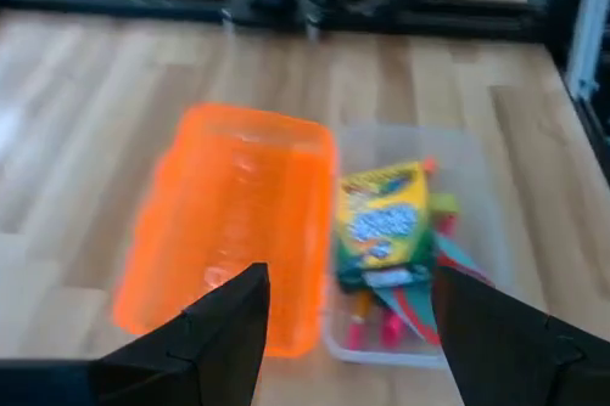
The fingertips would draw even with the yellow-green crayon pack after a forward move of 18 centimeters.
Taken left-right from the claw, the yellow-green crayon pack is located 3 centimeters right.
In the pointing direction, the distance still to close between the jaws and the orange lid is 24 centimeters.
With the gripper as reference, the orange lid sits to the left.
